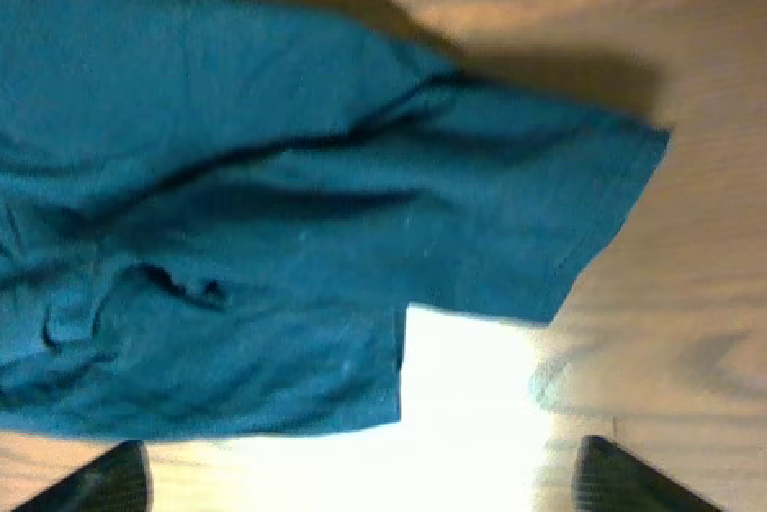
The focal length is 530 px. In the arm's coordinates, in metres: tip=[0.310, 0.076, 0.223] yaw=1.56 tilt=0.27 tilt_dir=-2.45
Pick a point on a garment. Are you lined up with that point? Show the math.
Garment: pixel (161, 206)
Where the gripper would land: (424, 271)
Offset right in the picture ≈ -0.150 m
Offset up in the picture ≈ 0.031 m
Picture right, in the arm's axes = (cos(yaw), sin(yaw)) = (cos(1.56), sin(1.56)) = (0.011, 1.000)
Picture up, in the arm's axes = (-sin(yaw), cos(yaw)) = (-1.000, 0.011)
Move = offset right * picture right + offset up * picture up = -0.150 * (0.011, 1.000) + 0.031 * (-1.000, 0.011) = (-0.033, -0.150) m
Target = tip + move = (0.310, 0.076) + (-0.033, -0.150) = (0.277, -0.074) m
Length of the move = sqrt((-0.033)^2 + (-0.150)^2) = 0.154 m
Lined up (within 0.02 m)? 0.154 >= 0.02, so no
